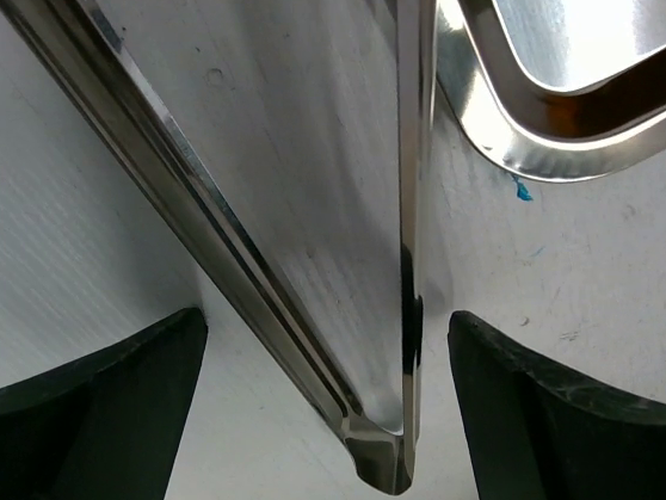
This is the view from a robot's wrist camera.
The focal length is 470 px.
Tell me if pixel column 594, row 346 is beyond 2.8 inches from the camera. yes
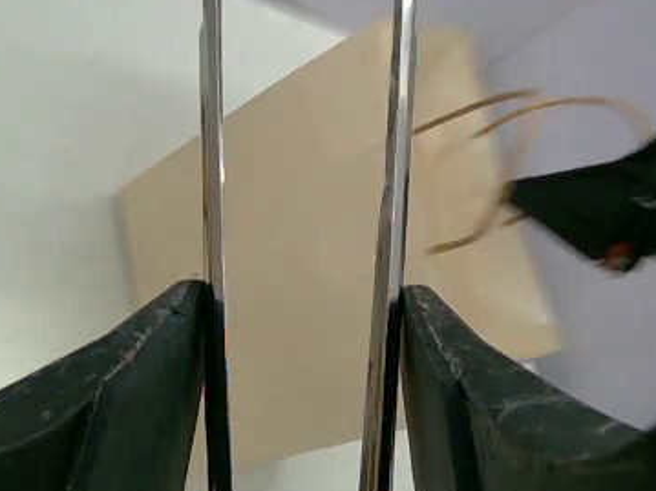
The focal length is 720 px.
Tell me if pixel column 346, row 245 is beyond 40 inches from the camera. no
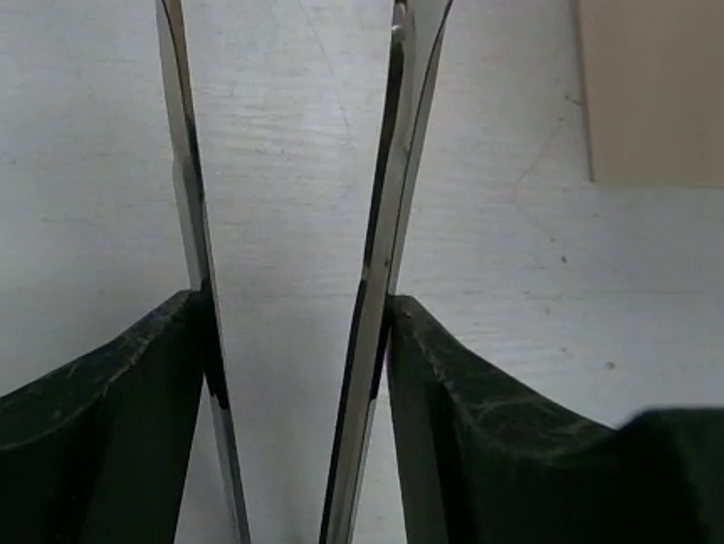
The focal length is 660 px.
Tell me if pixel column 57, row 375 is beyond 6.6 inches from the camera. no
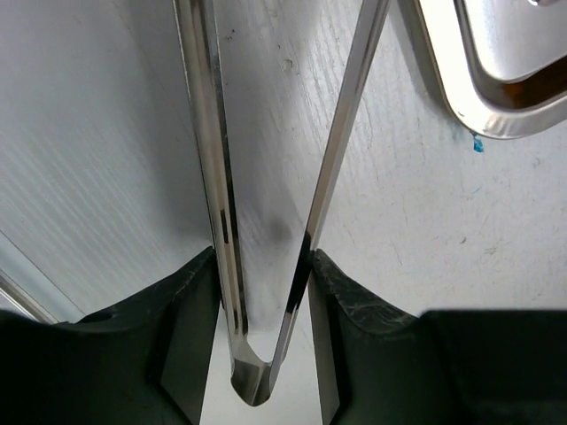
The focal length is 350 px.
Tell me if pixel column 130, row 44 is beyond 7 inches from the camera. no
